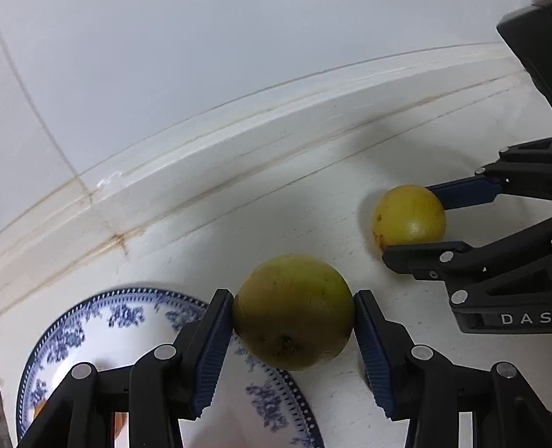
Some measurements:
3D distance between the blue-patterned plate at pixel (70, 327) and the spot at pixel (428, 331) (cm): 23.7
range to the greenish-yellow round fruit at pixel (293, 322) (cm): 9.6
estimated depth of the spot at pixel (390, 428) (cm): 12.3
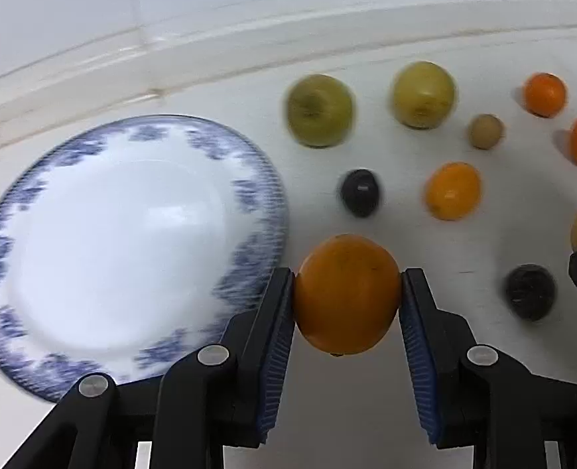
3D distance between the blue-patterned plate at pixel (40, 230) and the orange at pixel (347, 294) (cm): 23.1
range to the orange at pixel (347, 294) (cm): 10.5
estimated depth of the spot at pixel (420, 56) (cm): 35.1
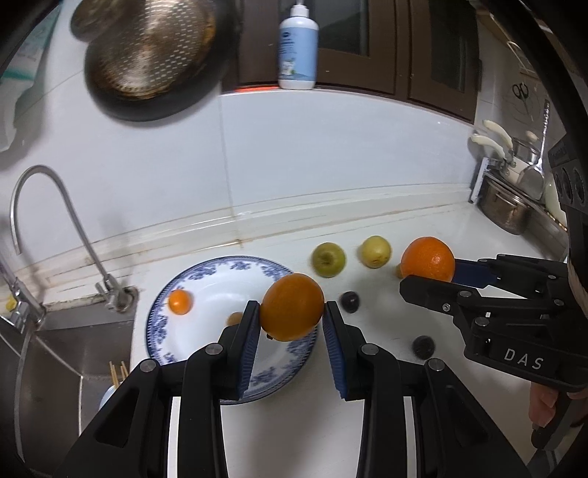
3D distance between the blue-patterned plate at pixel (206, 291) and the small mandarin at pixel (180, 302) (cm): 4.6
range to the blue-patterned plate at pixel (206, 291) (cm): 29.4
estimated depth of the spot at pixel (325, 130) (cm): 32.5
